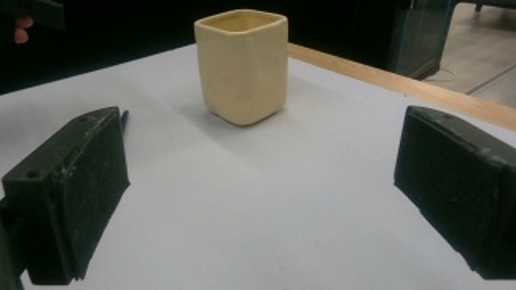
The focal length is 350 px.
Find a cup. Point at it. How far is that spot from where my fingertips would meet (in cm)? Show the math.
Where the fingertips would meet: pixel (264, 155), depth ≈ 11.2 cm
Cup: pixel (241, 35), depth ≈ 33.7 cm
Ahead = object depth − fingertip depth = 33.7 − 11.2 = 22.5 cm
Right of the fingertips ≈ -0.4 cm
Down from the fingertips ≈ -10.3 cm
Distance = √(ahead² + right² + down²) = √(22.5² + (-0.4)² + (-10.3)²) = 24.7 cm
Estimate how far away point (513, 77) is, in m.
2.086
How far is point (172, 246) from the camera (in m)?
0.259
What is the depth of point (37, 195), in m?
0.067
